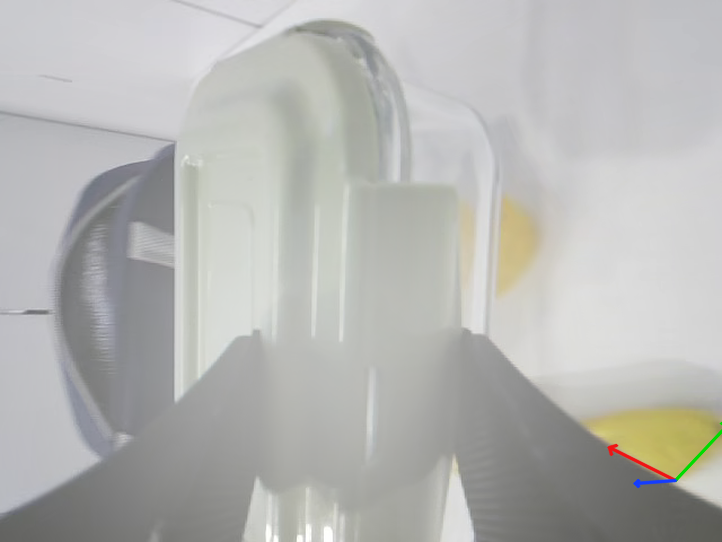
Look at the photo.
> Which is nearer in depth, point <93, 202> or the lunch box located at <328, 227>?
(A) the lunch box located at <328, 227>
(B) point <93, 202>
A
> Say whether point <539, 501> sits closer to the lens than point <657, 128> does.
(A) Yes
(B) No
A
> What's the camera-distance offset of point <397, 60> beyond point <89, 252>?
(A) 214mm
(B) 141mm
B
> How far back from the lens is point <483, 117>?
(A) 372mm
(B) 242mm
A
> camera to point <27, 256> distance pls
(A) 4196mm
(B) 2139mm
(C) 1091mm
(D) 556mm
C
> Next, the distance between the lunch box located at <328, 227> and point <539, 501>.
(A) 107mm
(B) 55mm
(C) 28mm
B
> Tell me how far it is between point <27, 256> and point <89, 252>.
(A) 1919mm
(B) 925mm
B
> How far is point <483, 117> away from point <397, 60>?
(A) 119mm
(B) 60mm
A
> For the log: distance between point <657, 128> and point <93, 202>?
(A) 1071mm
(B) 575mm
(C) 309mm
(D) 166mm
C
